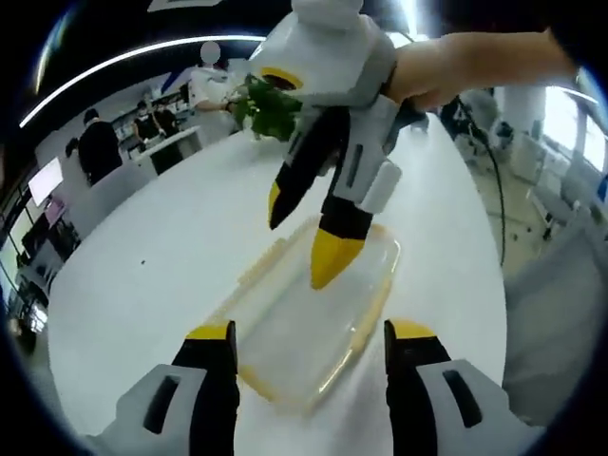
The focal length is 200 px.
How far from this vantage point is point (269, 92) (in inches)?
18.18

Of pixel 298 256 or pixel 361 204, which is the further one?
pixel 298 256

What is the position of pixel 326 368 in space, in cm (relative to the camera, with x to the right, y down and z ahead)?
(1.6, 13.3, 15.8)

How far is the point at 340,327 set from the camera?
0.190 meters

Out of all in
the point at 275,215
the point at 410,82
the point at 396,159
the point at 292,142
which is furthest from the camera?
the point at 396,159

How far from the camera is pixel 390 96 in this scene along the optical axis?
9.5cm

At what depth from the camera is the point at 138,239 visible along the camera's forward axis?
35.7 cm

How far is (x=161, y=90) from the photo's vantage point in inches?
116.61

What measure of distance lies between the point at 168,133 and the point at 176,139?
98.7cm

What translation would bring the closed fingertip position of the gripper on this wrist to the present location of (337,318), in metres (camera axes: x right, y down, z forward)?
(0.033, 0.046, 0.074)

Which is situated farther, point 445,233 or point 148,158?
point 148,158

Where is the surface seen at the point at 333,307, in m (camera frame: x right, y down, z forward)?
(0.027, 0.087, 0.209)

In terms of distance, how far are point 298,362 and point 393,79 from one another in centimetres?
24.1

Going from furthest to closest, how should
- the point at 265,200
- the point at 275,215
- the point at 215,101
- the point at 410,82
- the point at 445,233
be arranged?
the point at 215,101, the point at 265,200, the point at 445,233, the point at 275,215, the point at 410,82

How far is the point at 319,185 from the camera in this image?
0.418m

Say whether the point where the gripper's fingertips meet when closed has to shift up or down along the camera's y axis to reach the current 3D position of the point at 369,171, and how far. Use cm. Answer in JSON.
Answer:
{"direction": "up", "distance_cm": 8.1}

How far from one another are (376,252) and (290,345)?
0.162 m

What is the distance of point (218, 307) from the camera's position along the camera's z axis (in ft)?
0.720

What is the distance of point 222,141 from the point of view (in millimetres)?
974

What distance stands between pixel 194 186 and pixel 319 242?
1.788 feet

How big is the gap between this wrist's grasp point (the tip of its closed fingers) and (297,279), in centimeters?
12.1

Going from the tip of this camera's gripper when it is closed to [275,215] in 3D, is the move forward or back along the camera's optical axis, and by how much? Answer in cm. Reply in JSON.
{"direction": "forward", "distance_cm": 6.7}

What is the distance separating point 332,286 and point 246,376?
0.142 metres

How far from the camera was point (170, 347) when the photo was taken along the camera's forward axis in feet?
0.566

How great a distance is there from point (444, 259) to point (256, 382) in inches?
10.73

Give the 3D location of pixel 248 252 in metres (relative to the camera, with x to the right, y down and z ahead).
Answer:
(-0.091, 0.036, 0.290)

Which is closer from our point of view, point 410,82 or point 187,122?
point 410,82
